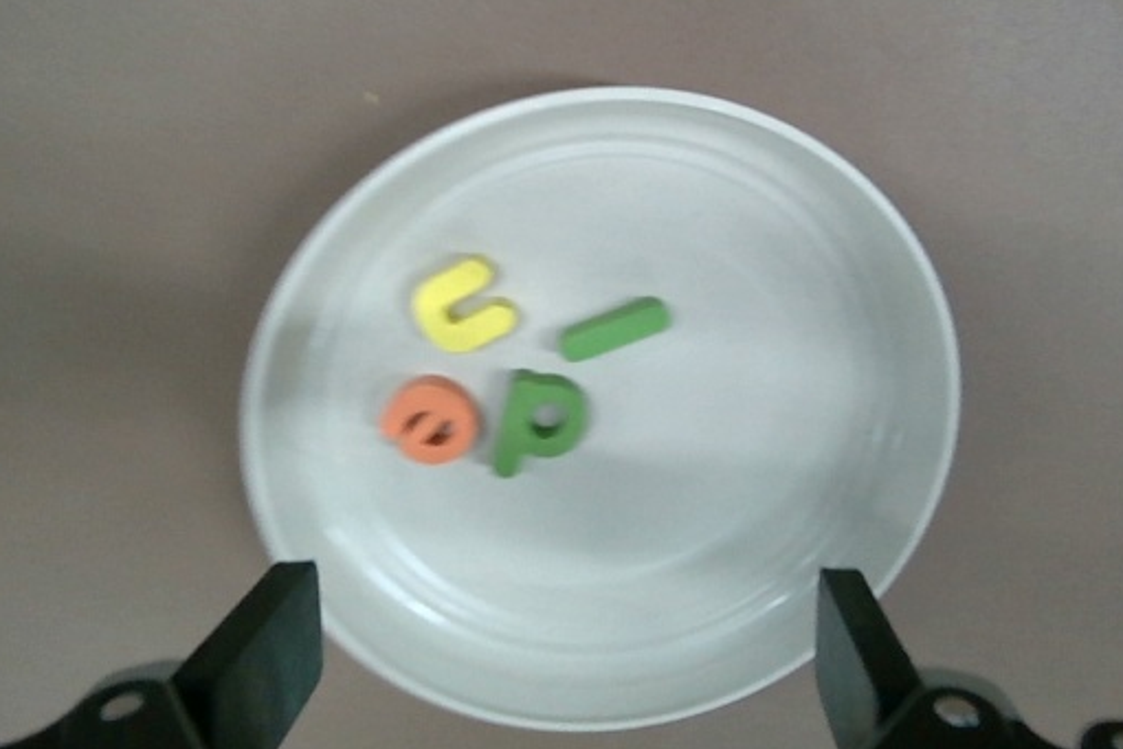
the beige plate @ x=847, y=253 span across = 7.8 inches
